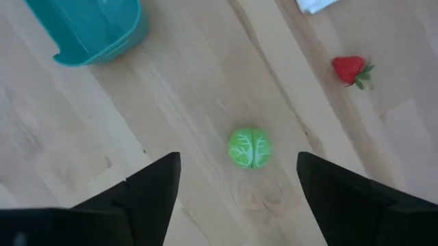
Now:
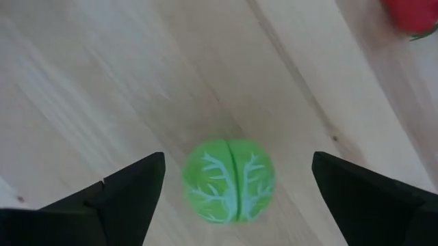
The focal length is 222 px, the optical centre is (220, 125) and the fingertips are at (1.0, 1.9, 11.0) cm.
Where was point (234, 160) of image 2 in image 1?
[252, 137]
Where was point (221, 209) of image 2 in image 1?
[245, 158]
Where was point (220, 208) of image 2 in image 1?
[245, 158]
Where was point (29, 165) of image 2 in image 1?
[150, 134]
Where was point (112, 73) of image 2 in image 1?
[196, 91]
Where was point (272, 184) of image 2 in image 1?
[269, 149]
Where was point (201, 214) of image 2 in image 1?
[235, 161]
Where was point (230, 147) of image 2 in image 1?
[251, 131]
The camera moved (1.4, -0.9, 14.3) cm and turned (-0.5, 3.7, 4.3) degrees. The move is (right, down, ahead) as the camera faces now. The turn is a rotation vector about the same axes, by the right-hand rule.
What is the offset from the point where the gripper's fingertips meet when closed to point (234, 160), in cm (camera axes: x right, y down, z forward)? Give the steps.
Match in image 1: (252, 137)
Lens distortion: small
Corrected for the turn = (252, 137) rotated by (0.5, -3.7, -4.3) degrees = (238, 133)
Shift in y = 133 - 160 = -27 px
Pixels from centre = 133 - 125 = 8 px
Depth = (focal length * move down - pixels from centre * move ahead) / shift = (222 * (-0.9) - 8 * 14.3) / (-27) = (-199.8 - 114.4) / (-27) = -314.2 / (-27) = 11.6 cm
Right of the camera = (x - centre x) * depth / focal length = (234 - 220) * 11.6 / 222 = 0.7 cm
Down from the camera = (y - centre y) * depth / focal length = (160 - 125) * 11.6 / 222 = 1.8 cm
Offset = (right, down, depth) - fingertips = (0.7, 1.8, 11.6) - (1.0, 1.9, 11.0) = (-0.3, -0.1, 0.6) cm
Would closing now pinch that exact spot? maybe
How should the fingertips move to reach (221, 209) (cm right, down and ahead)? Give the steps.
Match in image 1: (245, 158)
Lens distortion: small
Corrected for the turn = (245, 158) rotated by (0.5, -3.7, -4.3) degrees = (233, 154)
Shift in y = 154 - 209 = -55 px
Pixels from centre = 154 - 125 = 29 px
Depth = (focal length * move down - pixels from centre * move ahead) / shift = (222 * (-0.9) - 29 * 14.3) / (-55) = (-199.8 - 414.7) / (-55) = -614.5 / (-55) = 11.2 cm
Right of the camera = (x - centre x) * depth / focal length = (221 - 220) * 11.2 / 222 = 0.1 cm
Down from the camera = (y - centre y) * depth / focal length = (209 - 125) * 11.2 / 222 = 4.2 cm
Offset = (right, down, depth) - fingertips = (0.1, 4.2, 11.2) - (1.0, 1.9, 11.0) = (-0.9, 2.3, 0.2) cm
Would closing now pinch that exact spot? no
